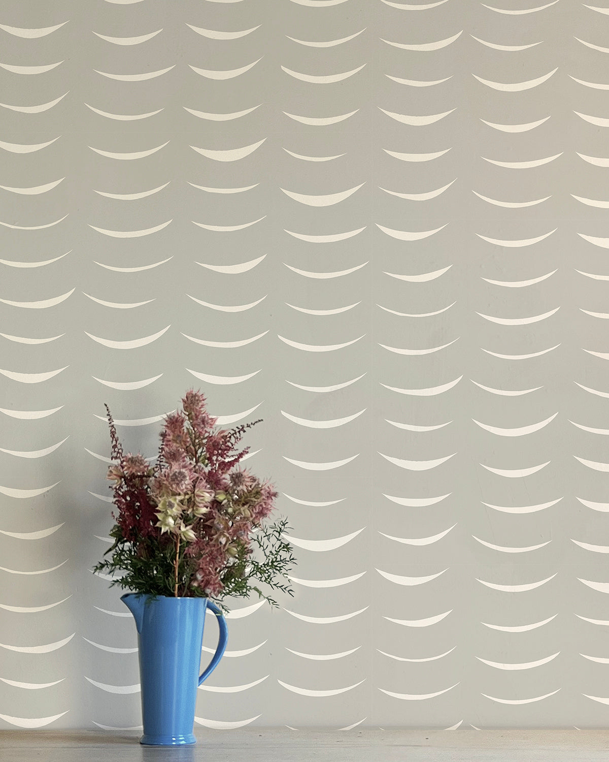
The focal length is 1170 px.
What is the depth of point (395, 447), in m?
2.110
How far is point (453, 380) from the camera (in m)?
2.125
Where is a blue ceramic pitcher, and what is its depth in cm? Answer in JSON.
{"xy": [172, 663], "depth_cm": 187.2}
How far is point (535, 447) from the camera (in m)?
2.114
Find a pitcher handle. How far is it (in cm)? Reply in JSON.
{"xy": [220, 641], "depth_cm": 193.9}
